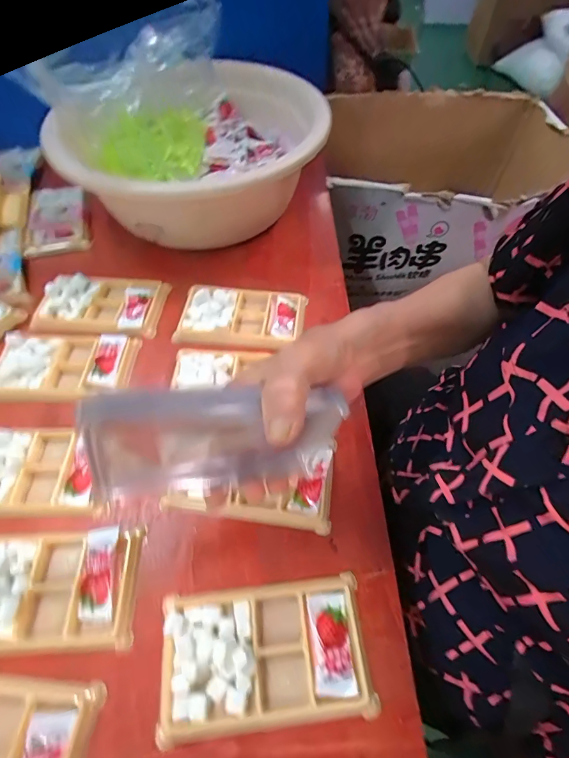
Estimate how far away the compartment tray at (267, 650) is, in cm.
25.7
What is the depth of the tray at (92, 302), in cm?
43.9
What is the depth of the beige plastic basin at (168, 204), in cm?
48.8
